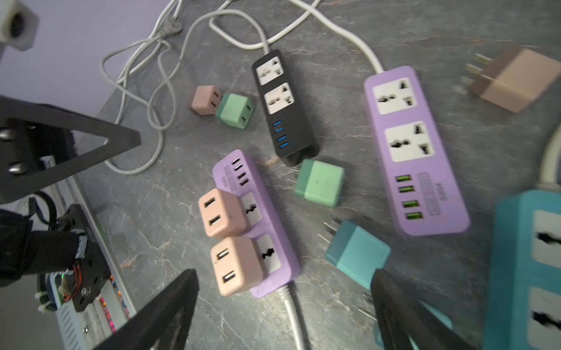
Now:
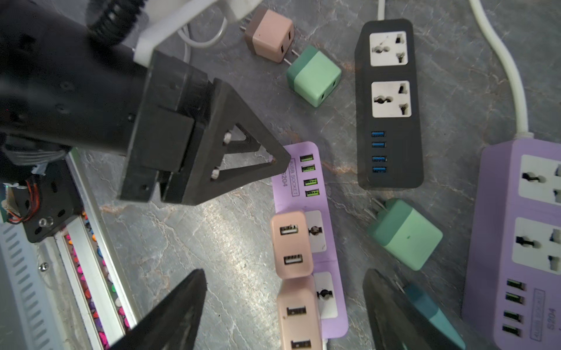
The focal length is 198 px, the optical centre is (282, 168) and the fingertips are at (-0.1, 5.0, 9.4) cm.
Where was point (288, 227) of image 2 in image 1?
[209, 201]
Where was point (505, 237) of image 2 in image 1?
[382, 147]
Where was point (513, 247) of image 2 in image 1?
[391, 151]
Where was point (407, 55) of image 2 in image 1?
[282, 68]
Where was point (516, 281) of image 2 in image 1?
[403, 176]
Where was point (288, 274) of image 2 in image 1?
[212, 231]
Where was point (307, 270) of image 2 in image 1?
[224, 223]
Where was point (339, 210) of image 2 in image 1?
[278, 190]
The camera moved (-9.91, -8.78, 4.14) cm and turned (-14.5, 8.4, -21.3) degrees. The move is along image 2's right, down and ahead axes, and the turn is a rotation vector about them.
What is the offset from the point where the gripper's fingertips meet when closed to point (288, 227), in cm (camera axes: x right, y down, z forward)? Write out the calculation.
In image 1: (209, 201)
Lens distortion: small
With the camera's turn undone = (209, 201) rotated by (14.5, -8.4, 21.3) degrees = (176, 115)
Shift in x = 176 - 288 = -112 px
Pixels from centre = 176 - 282 = -106 px
Depth = (focal length * move right - pixels from centre * move ahead) / shift = (198 * (-9.91) - (-106) * 4.14) / (-112) = (-1962.18 - (-438.84)) / (-112) = -1523.34 / (-112) = 13.6 cm
Right of the camera: about 0.4 cm
Down from the camera: about 3.8 cm
Offset = (right, down, depth) - fingertips = (0.4, 3.8, 13.6) - (-0.1, 5.0, 9.4) = (0.5, -1.2, 4.2) cm
Between the fingers? no
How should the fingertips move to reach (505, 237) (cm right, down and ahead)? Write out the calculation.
In image 1: (382, 147)
Lens distortion: small
With the camera's turn undone = (382, 147) rotated by (14.5, -8.4, 21.3) degrees = (361, 131)
Shift in x = 361 - 505 = -144 px
Pixels from centre = 361 - 282 = 79 px
Depth = (focal length * move right - pixels from centre * move ahead) / shift = (198 * (-9.91) - 79 * 4.14) / (-144) = (-1962.18 - 327.06) / (-144) = -2289.24 / (-144) = 15.9 cm
Right of the camera: about 18.0 cm
Down from the camera: about 5.2 cm
Offset = (right, down, depth) - fingertips = (18.0, 5.2, 15.9) - (-0.1, 5.0, 9.4) = (18.1, 0.2, 6.5) cm
Between the fingers? no
